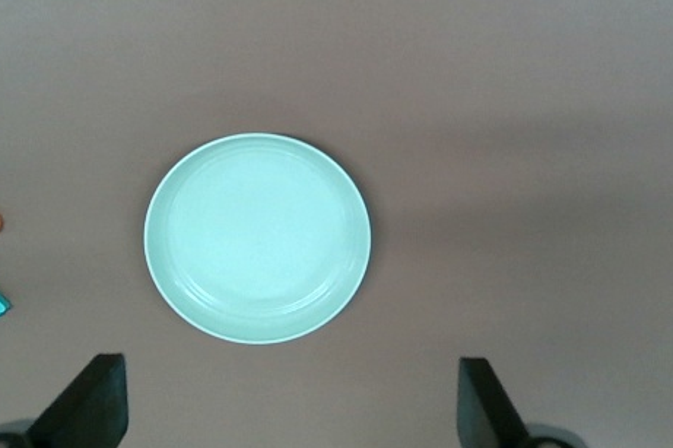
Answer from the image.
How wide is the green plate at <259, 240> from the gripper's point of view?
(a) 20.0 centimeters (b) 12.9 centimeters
a
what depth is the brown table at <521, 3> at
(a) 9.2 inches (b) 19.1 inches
b
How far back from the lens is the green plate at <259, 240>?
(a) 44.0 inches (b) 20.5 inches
b
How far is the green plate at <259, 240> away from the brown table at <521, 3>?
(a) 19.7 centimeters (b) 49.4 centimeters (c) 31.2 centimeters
c
